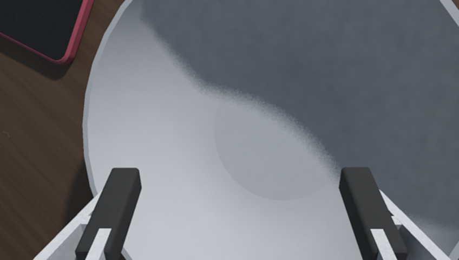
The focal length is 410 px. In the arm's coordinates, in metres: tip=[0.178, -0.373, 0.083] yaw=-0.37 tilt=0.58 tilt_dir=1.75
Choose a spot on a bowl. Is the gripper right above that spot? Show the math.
Bowl: at (275, 122)
Spot straight below the gripper: (297, 151)
Gap right in the picture ≈ -0.012 m
Gap up in the picture ≈ 0.016 m
Picture right, in the arm's axes = (cos(yaw), sin(yaw)) = (cos(-0.37), sin(-0.37)) = (0.932, -0.362)
Picture up, in the arm's axes = (-sin(yaw), cos(yaw)) = (0.362, 0.932)
Move = gap right × picture right + gap up × picture up = -0.012 × (0.932, -0.362) + 0.016 × (0.362, 0.932) = (-0.005, 0.019) m
Target = tip + move = (0.178, -0.373) + (-0.005, 0.019) = (0.173, -0.354) m
Distance to move = √((-0.005)² + 0.019²) = 0.01965 m
Lined up (within 0.02 m)? 0.01965 < 0.02, so yes
